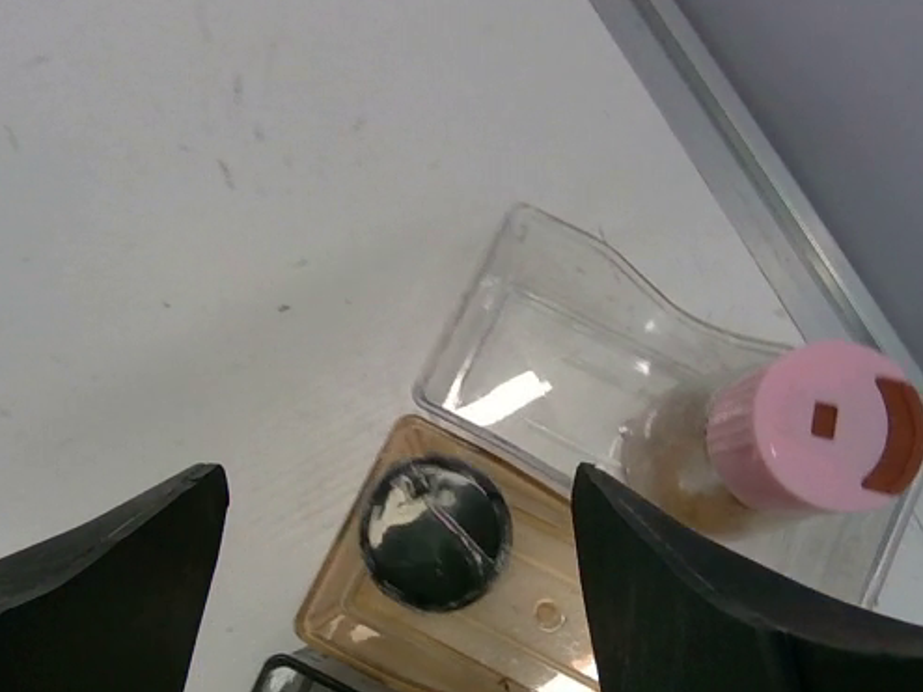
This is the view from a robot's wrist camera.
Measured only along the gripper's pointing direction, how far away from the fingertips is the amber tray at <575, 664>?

~2.0cm

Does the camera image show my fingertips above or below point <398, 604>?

above

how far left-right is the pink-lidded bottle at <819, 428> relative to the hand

10.9cm right

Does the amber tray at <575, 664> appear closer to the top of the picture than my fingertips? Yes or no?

no

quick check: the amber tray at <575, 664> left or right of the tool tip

right

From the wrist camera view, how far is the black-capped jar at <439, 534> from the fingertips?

~4.5cm

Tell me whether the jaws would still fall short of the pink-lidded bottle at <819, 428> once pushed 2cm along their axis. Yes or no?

yes

